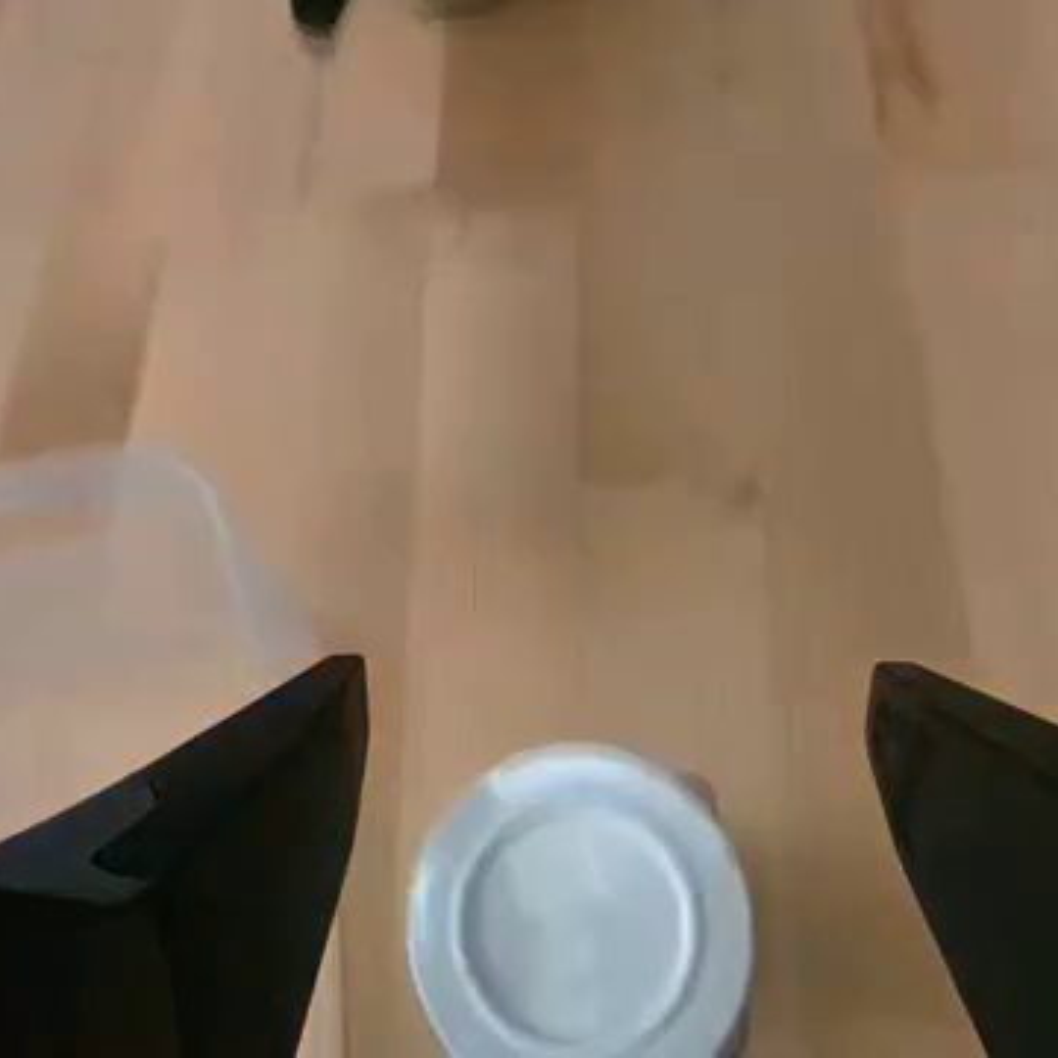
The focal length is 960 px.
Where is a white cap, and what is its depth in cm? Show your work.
Location: (580, 921)
Opposite edges: (409, 902), (747, 902)
Apparent size = 747 - 409 = 338 px
Real size ≈ 4.4 cm
Depth = focal length × real size / apparent size = 960 × 4.4 / 338 = 12.5 cm
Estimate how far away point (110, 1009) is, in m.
0.054
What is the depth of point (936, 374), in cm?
25.3
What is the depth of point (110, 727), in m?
0.257
